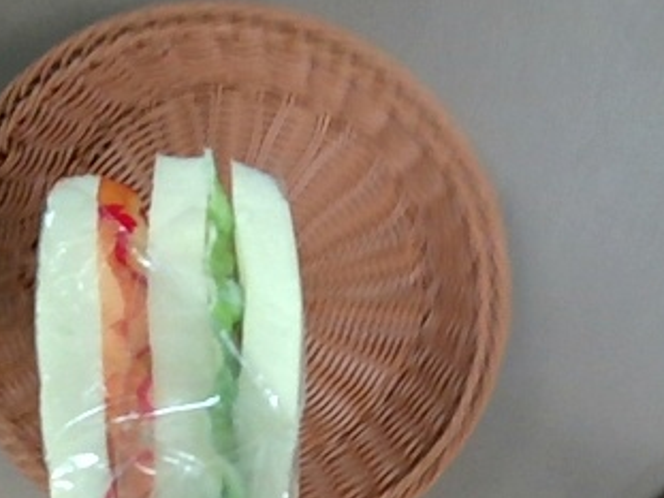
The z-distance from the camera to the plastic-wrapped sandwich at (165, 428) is 125 mm.
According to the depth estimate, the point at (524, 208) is 459 mm from the camera.
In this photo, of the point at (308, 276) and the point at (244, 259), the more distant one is the point at (308, 276).
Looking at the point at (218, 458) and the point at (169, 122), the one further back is the point at (169, 122).
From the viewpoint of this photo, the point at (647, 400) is 483 mm away.
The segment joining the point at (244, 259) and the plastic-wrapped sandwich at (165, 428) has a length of 34 mm.
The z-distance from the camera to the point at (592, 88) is 445 mm.
